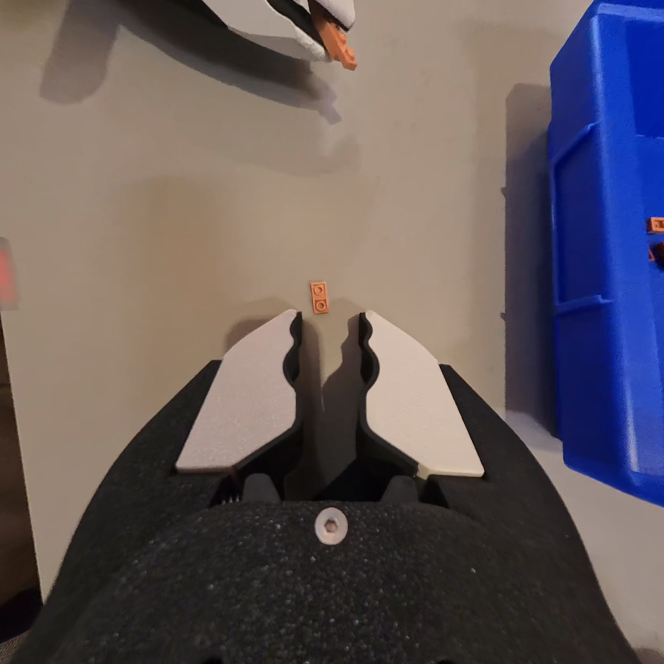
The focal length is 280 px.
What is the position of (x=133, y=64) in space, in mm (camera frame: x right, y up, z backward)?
(-125, 169, -176)

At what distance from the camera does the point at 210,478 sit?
0.060 metres

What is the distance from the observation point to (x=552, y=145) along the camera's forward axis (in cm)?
15.4

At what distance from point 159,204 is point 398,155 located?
142 mm

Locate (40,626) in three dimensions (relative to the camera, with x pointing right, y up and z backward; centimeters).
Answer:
(-4.3, -4.4, -4.1)

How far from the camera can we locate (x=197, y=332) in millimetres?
145

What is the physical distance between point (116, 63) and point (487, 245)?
0.835 ft

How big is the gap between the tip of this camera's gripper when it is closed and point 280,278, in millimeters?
35

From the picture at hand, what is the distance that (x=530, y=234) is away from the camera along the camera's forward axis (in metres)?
0.160

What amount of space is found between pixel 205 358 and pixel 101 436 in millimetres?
60

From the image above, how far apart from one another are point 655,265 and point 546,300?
6.2 centimetres

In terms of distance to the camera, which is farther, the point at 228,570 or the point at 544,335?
the point at 544,335

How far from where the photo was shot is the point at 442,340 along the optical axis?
0.147 m

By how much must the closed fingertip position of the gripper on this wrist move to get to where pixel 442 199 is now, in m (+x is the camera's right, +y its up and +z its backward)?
(0.065, 0.069, -0.019)

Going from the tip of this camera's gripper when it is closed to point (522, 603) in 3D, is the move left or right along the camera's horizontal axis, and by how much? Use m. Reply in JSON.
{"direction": "right", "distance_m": 0.029}

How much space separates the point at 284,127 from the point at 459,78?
118 mm

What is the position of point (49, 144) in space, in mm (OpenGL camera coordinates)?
(-166, 110, -164)

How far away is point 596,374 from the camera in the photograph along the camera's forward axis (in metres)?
0.102

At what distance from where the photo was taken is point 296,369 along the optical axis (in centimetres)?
10.8

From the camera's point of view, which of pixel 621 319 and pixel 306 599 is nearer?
pixel 306 599

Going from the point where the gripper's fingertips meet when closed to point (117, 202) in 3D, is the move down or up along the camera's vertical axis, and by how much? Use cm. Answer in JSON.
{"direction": "up", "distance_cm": 6.5}

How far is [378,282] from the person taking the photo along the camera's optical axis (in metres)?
0.153

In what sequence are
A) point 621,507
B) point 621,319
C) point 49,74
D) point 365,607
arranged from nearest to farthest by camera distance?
point 365,607 < point 621,319 < point 621,507 < point 49,74

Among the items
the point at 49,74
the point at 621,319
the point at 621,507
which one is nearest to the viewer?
the point at 621,319

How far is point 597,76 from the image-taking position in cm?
11.8

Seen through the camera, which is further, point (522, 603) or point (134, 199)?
point (134, 199)

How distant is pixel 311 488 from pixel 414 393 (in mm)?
82
